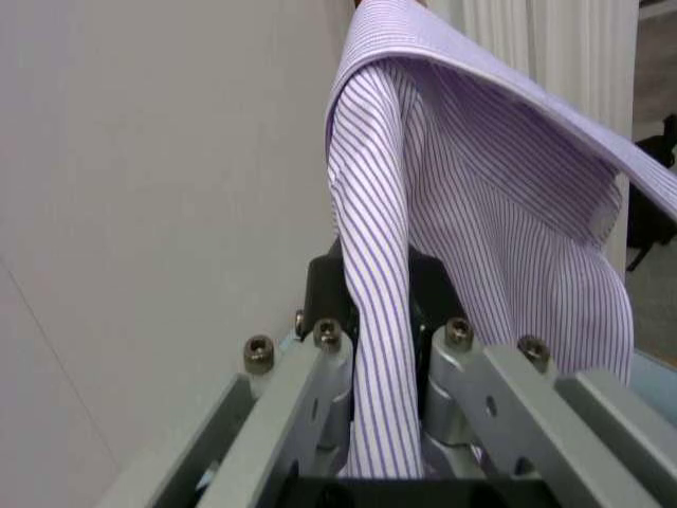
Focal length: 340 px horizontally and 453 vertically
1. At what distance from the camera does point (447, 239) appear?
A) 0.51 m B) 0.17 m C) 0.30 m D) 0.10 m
B
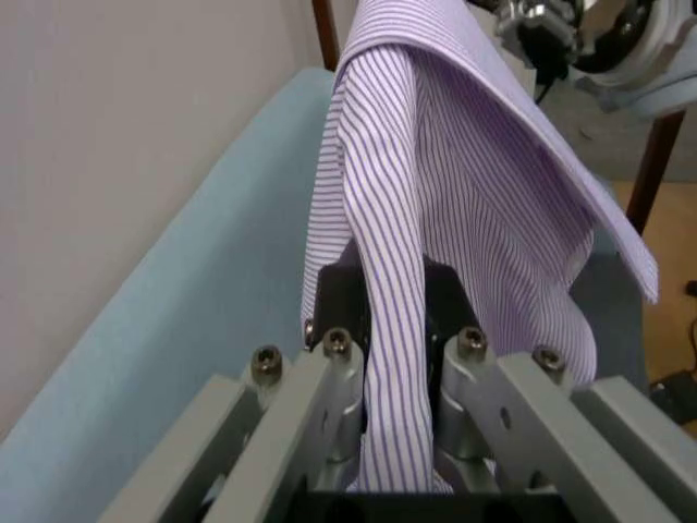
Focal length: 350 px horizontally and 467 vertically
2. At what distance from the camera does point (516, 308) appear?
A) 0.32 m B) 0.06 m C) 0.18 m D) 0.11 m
C
